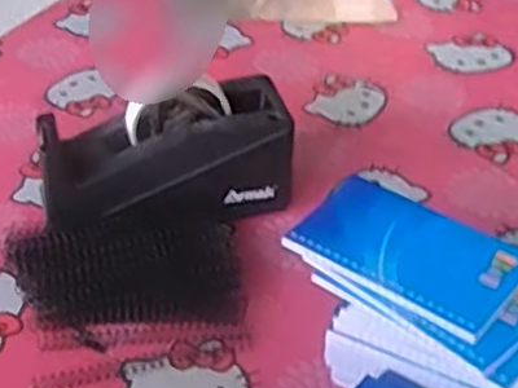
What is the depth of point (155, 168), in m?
0.64
